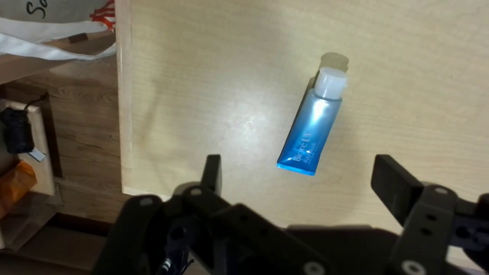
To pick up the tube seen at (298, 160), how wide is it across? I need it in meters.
0.042 meters.

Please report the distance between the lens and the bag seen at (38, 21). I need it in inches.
14.3 inches.

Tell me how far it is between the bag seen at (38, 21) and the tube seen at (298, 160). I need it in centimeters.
38.2 centimeters.

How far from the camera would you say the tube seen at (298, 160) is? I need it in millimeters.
369 millimeters.

